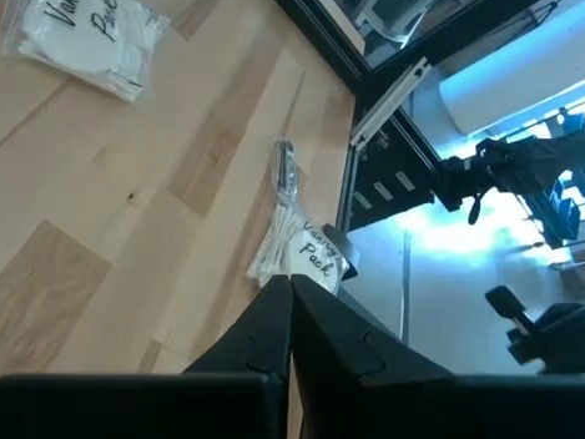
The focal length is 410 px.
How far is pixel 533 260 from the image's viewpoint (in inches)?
181.65

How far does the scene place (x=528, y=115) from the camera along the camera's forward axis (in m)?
4.01

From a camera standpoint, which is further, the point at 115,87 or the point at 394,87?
the point at 394,87

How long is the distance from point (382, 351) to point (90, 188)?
230 mm

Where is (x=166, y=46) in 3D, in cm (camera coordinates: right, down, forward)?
(-11.0, -15.0, 34.3)

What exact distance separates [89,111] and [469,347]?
2966 millimetres

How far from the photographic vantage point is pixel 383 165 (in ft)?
2.25

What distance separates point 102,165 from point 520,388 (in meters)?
0.27

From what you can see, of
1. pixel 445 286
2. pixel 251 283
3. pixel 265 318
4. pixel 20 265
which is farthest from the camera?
pixel 445 286

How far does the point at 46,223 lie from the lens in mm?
216

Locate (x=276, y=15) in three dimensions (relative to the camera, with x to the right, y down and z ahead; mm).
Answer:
(-22, -263, 520)

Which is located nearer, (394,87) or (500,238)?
(394,87)

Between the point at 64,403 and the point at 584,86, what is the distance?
15.454ft

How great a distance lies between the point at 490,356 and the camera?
117.19 inches

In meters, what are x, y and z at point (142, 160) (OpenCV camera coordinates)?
(-0.108, -0.043, 0.282)

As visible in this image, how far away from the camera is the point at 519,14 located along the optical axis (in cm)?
49.3

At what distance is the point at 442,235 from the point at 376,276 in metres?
1.17

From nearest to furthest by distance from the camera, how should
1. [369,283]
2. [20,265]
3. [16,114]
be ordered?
[20,265], [16,114], [369,283]

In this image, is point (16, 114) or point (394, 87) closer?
point (16, 114)

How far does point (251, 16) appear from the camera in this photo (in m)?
0.47

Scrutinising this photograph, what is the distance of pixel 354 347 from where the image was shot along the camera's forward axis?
67mm

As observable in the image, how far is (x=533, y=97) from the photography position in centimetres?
379.8

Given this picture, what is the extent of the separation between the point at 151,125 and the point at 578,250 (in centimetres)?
514.6
